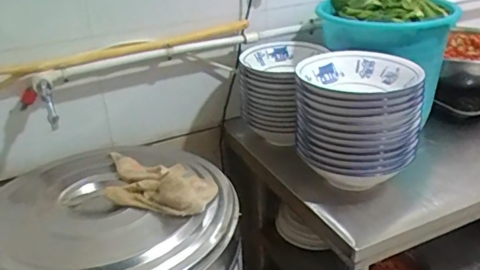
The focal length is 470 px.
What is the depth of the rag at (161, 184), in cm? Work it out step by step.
Opposite edges: (117, 172), (218, 192)
True size ≈ 18.8 cm
Size in the image = √((218 − 117)² + (192 − 172)²) = 103 px
Depth = focal length × true size / size in the image = 470 × 18.8 / 103 = 85.8 cm
